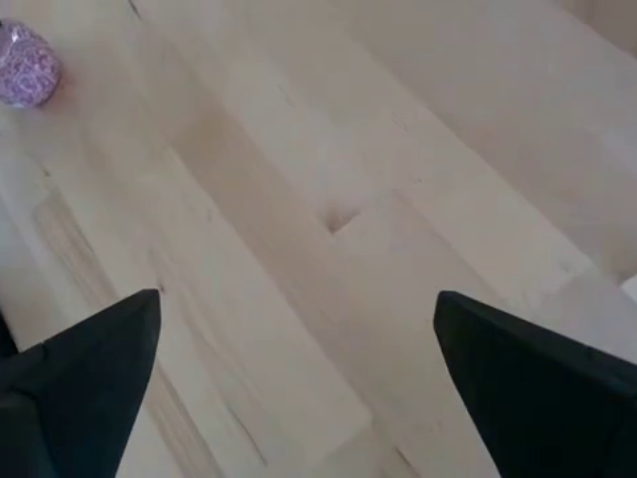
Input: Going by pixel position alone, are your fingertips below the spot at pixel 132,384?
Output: No
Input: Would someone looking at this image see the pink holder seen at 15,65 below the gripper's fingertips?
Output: No
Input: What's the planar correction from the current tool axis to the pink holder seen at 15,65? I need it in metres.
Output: 0.198 m to the left and 0.064 m up
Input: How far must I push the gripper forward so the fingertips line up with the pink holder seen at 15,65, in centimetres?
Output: About 25.2 cm
